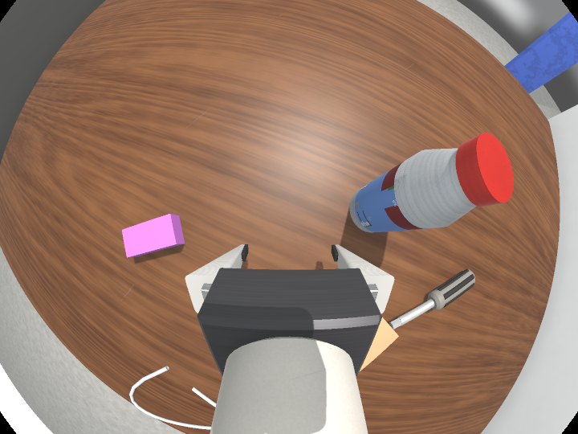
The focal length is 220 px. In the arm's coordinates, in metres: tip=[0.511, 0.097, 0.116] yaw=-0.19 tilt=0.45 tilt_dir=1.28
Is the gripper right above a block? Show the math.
Block: pixel (153, 235)
Spot straight below the gripper: (288, 246)
Error right in the image ≈ -0.121 m
Error up in the image ≈ 0.006 m
Image right, in the arm's axes = (cos(yaw), sin(yaw)) = (cos(-0.19), sin(-0.19)) = (0.982, -0.189)
Image up, in the arm's axes = (-sin(yaw), cos(yaw)) = (0.189, 0.982)
Move = error right · image right + error up · image up = -0.121 · (0.982, -0.189) + 0.006 · (0.189, 0.982) = (-0.118, 0.029) m
Target = tip + move = (0.511, 0.097) + (-0.118, 0.029) = (0.393, 0.126) m
Distance to move = √((-0.118)² + 0.029²) = 0.122 m
Lined up (within 0.02 m)? 0.122 ≥ 0.02, so no
